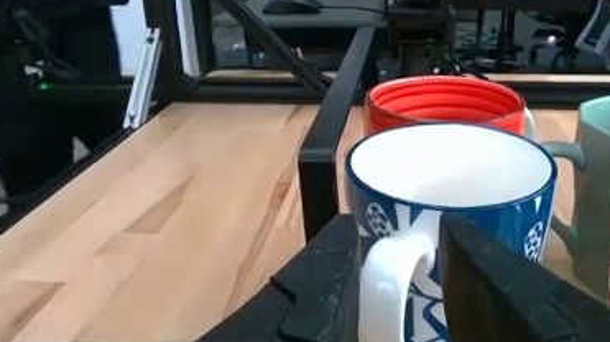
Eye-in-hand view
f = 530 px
Quick one: depth of the point at [258, 321]? Round it. Use a full sentence.

Measured from the camera, the point at [258, 321] is 6 centimetres away.

depth of the point at [201, 94] relative to the point at [543, 125], how much more
Round it. Use a full sentence.

The depth of the point at [201, 94] exceeds that of the point at [543, 125] by 15 centimetres.

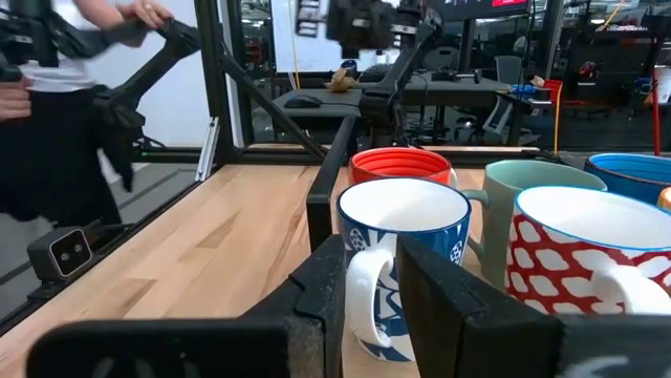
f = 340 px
Quick one: depth of the point at [588, 60]? Round it. Use a full sentence.

Measured from the camera, the point at [588, 60] is 205 centimetres away.

depth of the point at [649, 79] relative to the point at [274, 272], how much more
Round it. Use a full sentence.

The depth of the point at [649, 79] exceeds that of the point at [274, 272] by 162 centimetres.

